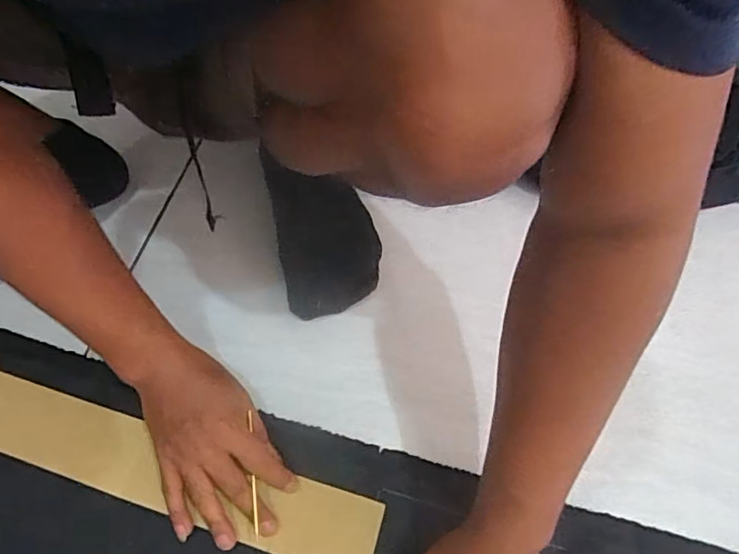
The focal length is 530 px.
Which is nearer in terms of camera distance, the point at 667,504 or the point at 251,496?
the point at 251,496

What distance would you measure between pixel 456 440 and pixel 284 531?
16.8 cm

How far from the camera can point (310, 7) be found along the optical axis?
0.865 ft

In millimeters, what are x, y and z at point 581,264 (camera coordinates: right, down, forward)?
(109, -6, 289)

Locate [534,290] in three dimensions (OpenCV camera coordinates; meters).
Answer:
(0.095, 0.008, 0.319)

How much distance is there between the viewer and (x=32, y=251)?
33.4 centimetres

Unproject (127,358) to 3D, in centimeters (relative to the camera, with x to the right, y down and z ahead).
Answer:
(-18.8, 6.3, 39.5)

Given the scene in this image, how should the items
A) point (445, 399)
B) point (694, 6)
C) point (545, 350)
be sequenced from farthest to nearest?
point (445, 399)
point (545, 350)
point (694, 6)

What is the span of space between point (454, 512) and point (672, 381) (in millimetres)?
259

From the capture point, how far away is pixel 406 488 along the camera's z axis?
0.45 metres

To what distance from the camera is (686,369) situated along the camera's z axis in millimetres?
543

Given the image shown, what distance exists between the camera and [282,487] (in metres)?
0.44

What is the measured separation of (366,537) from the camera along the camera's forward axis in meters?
0.43

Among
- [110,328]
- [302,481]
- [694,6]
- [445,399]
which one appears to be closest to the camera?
[694,6]

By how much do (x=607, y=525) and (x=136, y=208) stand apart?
556 mm

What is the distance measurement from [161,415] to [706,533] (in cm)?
45.7

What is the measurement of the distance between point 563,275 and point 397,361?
0.798 feet

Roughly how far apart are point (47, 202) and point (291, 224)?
0.829 feet

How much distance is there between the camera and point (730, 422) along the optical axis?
1.694ft

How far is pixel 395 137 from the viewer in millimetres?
231

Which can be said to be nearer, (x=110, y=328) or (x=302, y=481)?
(x=110, y=328)

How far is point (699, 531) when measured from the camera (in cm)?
45.5

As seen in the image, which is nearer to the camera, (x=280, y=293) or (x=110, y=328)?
(x=110, y=328)
